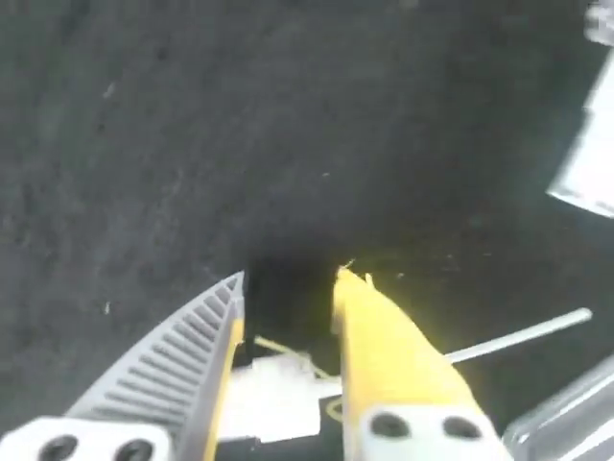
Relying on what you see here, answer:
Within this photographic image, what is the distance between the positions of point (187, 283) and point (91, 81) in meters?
0.069

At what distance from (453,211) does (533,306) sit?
0.151ft

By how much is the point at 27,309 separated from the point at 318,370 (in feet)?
0.318

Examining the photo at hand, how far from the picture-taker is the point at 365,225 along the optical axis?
0.146 m

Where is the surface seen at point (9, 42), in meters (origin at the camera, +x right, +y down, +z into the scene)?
(-0.089, -0.057, 0.129)

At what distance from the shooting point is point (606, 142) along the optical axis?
0.488 feet

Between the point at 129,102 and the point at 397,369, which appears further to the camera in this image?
the point at 129,102

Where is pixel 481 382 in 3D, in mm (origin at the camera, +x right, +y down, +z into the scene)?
(63, 54, 157)

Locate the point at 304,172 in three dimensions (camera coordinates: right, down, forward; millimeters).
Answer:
(-1, -20, 142)

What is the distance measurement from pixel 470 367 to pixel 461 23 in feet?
0.383

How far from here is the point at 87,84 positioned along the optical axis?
0.436ft

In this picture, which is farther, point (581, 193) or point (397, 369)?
point (581, 193)

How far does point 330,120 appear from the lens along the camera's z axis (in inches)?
5.54

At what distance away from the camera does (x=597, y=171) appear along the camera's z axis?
15.0cm

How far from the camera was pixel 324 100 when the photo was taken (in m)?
0.140

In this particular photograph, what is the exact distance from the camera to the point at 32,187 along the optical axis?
13.5 cm

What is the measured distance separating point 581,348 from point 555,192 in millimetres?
58

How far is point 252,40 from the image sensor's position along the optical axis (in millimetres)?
136

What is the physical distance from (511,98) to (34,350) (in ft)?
0.583

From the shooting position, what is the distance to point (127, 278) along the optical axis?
0.141 m

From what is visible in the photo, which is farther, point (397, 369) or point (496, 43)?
point (496, 43)
